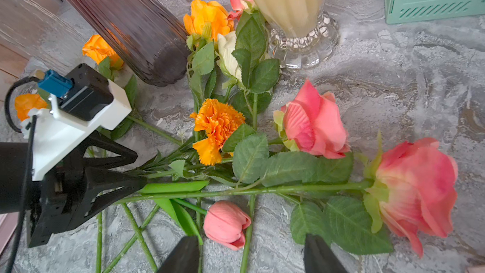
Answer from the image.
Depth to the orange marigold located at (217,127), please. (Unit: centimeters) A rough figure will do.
Looks like 24 cm.
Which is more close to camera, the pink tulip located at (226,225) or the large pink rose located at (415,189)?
I'd say the large pink rose.
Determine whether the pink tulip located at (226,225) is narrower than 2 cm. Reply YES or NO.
NO
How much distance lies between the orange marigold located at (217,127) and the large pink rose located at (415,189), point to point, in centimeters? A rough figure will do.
Looks like 17 cm.
